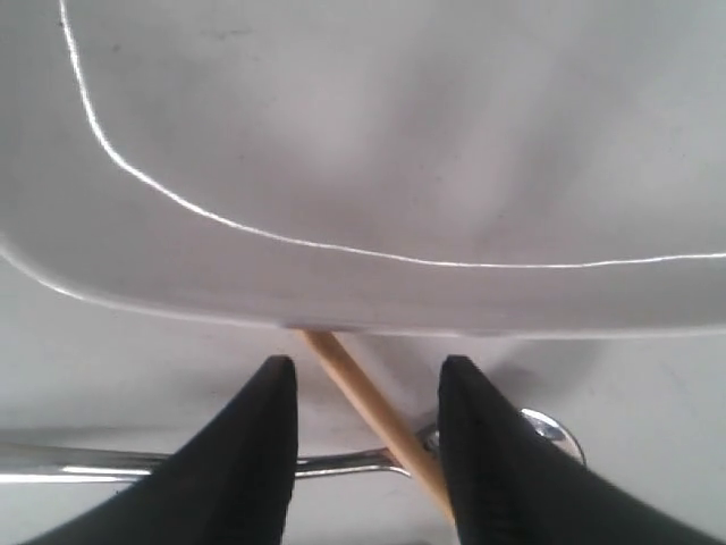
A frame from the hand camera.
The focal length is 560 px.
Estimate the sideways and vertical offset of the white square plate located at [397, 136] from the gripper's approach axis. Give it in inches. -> right by 0.3, then up by 1.8
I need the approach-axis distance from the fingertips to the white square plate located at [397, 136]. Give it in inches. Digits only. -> 2.0
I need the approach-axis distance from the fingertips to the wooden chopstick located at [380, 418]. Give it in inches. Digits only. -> 0.8
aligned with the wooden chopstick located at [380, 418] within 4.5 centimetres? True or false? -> true
